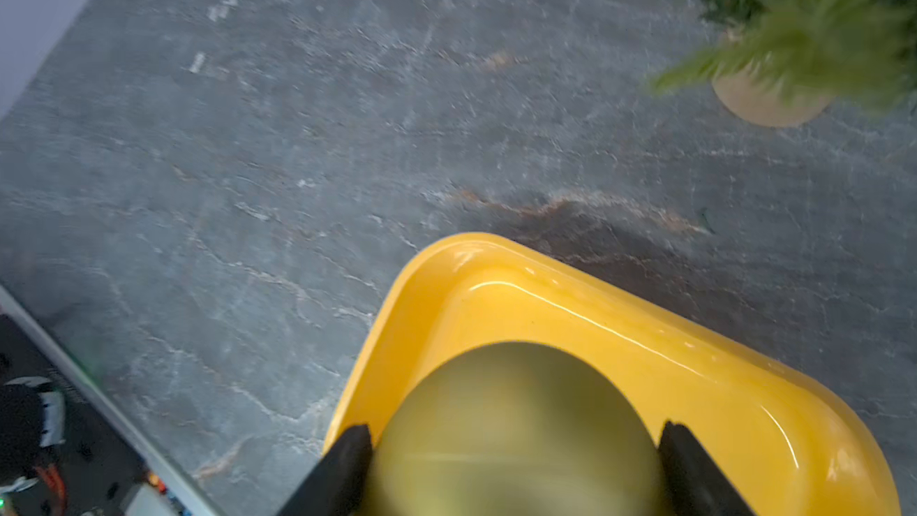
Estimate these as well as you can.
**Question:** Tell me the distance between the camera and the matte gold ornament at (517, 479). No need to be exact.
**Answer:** 71 mm

